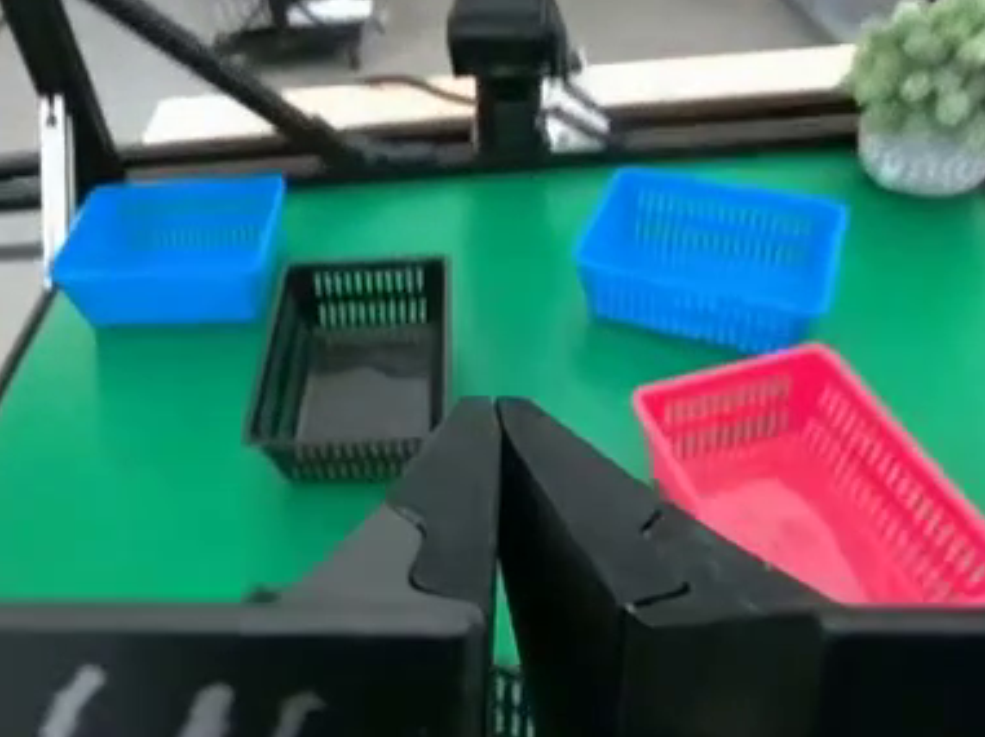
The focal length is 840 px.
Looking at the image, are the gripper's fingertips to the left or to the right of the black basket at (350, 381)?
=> Right.
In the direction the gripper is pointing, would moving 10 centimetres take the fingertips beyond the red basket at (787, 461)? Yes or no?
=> No.
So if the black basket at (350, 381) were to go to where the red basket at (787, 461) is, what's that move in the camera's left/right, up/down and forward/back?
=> 24.1 centimetres to the right, 3.5 centimetres down, 7.9 centimetres back.
